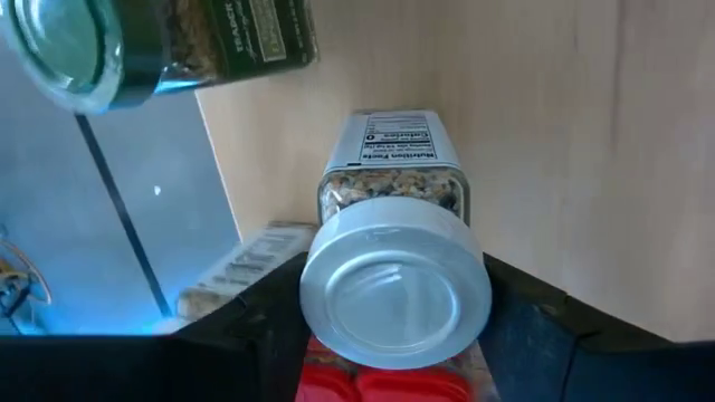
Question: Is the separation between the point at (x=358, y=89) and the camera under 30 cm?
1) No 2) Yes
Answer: 2

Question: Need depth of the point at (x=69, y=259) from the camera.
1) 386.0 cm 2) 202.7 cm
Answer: 2

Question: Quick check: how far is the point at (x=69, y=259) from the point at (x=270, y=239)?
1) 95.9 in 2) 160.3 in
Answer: 1

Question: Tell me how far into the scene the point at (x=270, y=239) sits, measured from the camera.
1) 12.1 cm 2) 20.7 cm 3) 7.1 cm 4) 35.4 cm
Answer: 2

